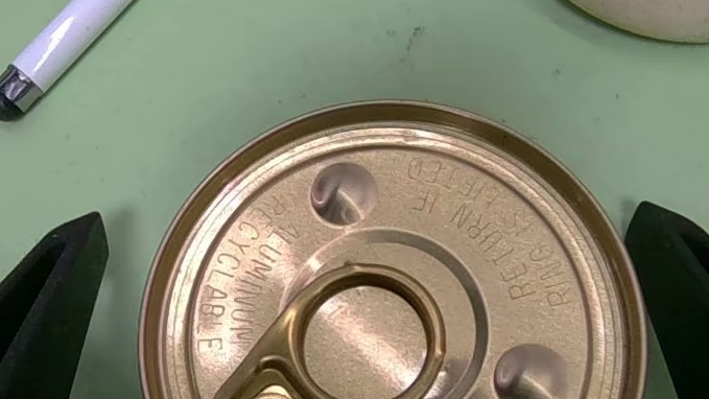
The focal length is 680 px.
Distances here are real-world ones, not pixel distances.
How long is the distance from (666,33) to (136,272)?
11.0cm

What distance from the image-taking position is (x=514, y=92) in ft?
0.446

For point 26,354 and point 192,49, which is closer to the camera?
point 26,354

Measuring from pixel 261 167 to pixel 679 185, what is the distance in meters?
0.077

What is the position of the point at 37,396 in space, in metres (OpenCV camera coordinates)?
(-0.044, 0.027, 0.089)

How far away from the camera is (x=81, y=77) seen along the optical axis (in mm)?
142

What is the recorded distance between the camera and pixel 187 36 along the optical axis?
0.145m

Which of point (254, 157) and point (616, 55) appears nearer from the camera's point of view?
point (254, 157)

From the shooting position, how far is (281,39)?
0.143 metres

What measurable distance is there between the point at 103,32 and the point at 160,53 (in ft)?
0.048

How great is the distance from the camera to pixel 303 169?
0.101 meters

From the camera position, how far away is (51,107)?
0.458 feet

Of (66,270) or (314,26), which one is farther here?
(314,26)

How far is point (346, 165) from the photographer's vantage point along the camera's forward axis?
0.101 m

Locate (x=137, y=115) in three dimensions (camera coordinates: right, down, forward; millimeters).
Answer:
(-45, -17, 138)

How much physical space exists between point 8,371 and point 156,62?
79mm

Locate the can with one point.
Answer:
(394,342)

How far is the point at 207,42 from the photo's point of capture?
5.68 inches
